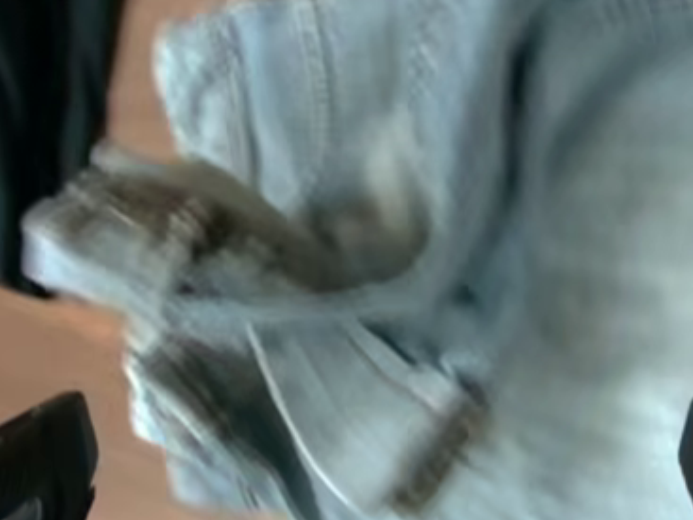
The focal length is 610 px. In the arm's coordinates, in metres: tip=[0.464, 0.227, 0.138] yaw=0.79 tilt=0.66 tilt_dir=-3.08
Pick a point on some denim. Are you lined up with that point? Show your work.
Denim: pixel (497, 104)
Where the gripper would land if it went straight down: (600, 300)
Error right in the picture: about -0.030 m
Error up in the picture: about 0.067 m
Picture right, in the arm's axes = (cos(yaw), sin(yaw)) = (cos(0.79), sin(0.79)) = (0.704, 0.710)
Picture up, in the arm's axes = (-sin(yaw), cos(yaw)) = (-0.710, 0.704)
Move = error right * picture right + error up * picture up = -0.030 * (0.704, 0.710) + 0.067 * (-0.710, 0.704) = (-0.069, 0.026) m
New position = tip + move = (0.464, 0.227) + (-0.069, 0.026) = (0.395, 0.253) m
Length of the move = sqrt((-0.069)^2 + 0.026^2) = 0.074 m
Lined up (within 0.02 m)? 0.074 >= 0.02, so no
